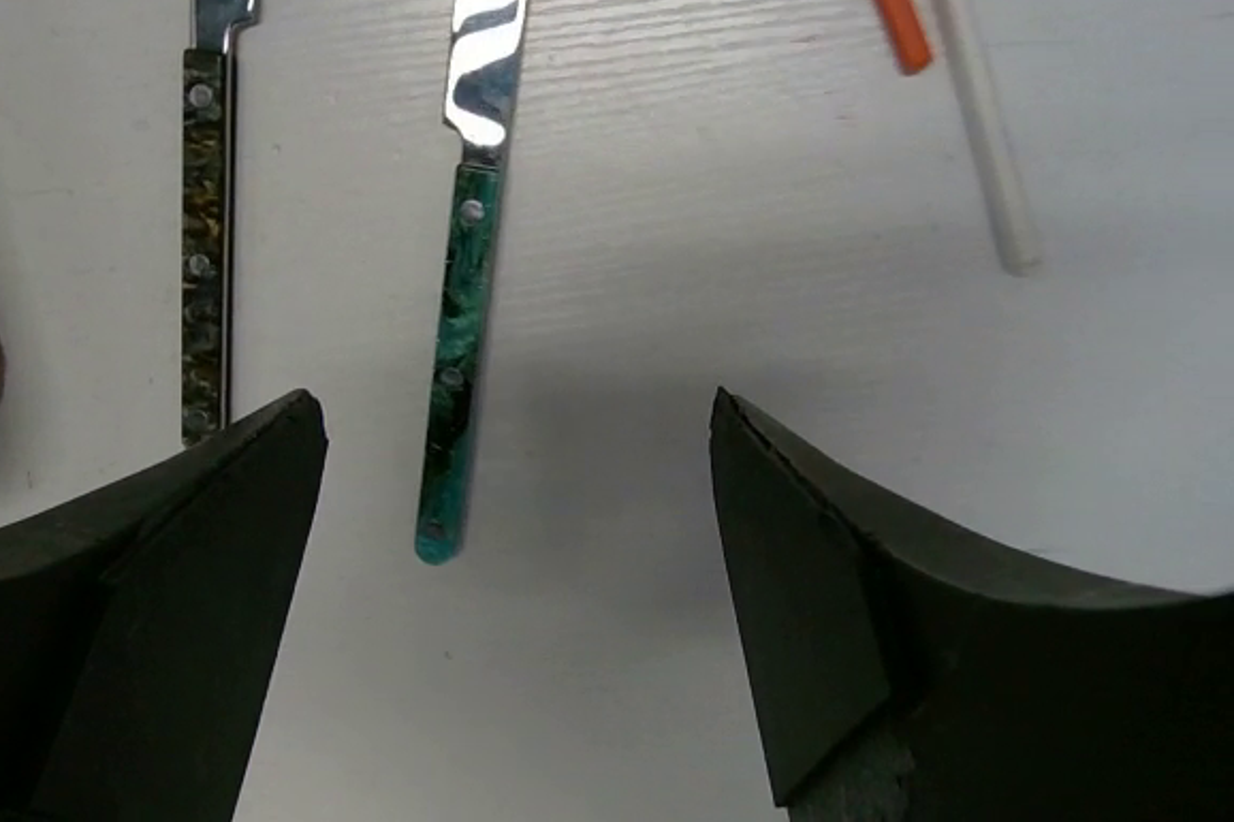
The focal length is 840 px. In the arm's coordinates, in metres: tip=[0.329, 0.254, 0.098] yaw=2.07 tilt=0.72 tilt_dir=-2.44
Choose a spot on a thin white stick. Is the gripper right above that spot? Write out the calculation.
Thin white stick: at (968, 54)
Spot straight below the gripper: (581, 329)
Gap right in the image ≈ 0.092 m
Gap up in the image ≈ 0.071 m
Image right, in the arm's axes = (cos(yaw), sin(yaw)) = (cos(2.07), sin(2.07)) = (-0.479, 0.878)
Image up, in the arm's axes = (-sin(yaw), cos(yaw)) = (-0.878, -0.479)
Move = gap right × image right + gap up × image up = 0.092 × (-0.479, 0.878) + 0.071 × (-0.878, -0.479) = (-0.106, 0.047) m
Target = tip + move = (0.329, 0.254) + (-0.106, 0.047) = (0.223, 0.301) m
Distance to move = √((-0.106)² + 0.047²) = 0.116 m
Lined up (within 0.02 m)? 0.116 ≥ 0.02, so no
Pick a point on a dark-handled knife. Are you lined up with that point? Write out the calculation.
Dark-handled knife: at (210, 182)
Spot straight below the gripper: (581, 329)
Gap right in the image ≈ -0.101 m
Gap up in the image ≈ 0.039 m
Image right, in the arm's axes = (cos(yaw), sin(yaw)) = (cos(2.07), sin(2.07)) = (-0.479, 0.878)
Image up, in the arm's axes = (-sin(yaw), cos(yaw)) = (-0.878, -0.479)
Move = gap right × image right + gap up × image up = -0.101 × (-0.479, 0.878) + 0.039 × (-0.878, -0.479) = (0.014, -0.107) m
Target = tip + move = (0.329, 0.254) + (0.014, -0.107) = (0.343, 0.147) m
Distance to move = √(0.014² + (-0.107)²) = 0.108 m
Lined up (within 0.02 m)? 0.108 ≥ 0.02, so no
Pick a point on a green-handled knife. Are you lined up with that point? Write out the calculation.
Green-handled knife: at (466, 225)
Spot straight below the gripper: (581, 329)
Gap right in the image ≈ -0.030 m
Gap up in the image ≈ 0.028 m
Image right, in the arm's axes = (cos(yaw), sin(yaw)) = (cos(2.07), sin(2.07)) = (-0.479, 0.878)
Image up, in the arm's axes = (-sin(yaw), cos(yaw)) = (-0.878, -0.479)
Move = gap right × image right + gap up × image up = -0.030 × (-0.479, 0.878) + 0.028 × (-0.878, -0.479) = (-0.010, -0.040) m
Target = tip + move = (0.329, 0.254) + (-0.010, -0.040) = (0.319, 0.214) m
Distance to move = √((-0.010)² + (-0.040)²) = 0.041 m
Lined up (within 0.02 m)? 0.041 ≥ 0.02, so no
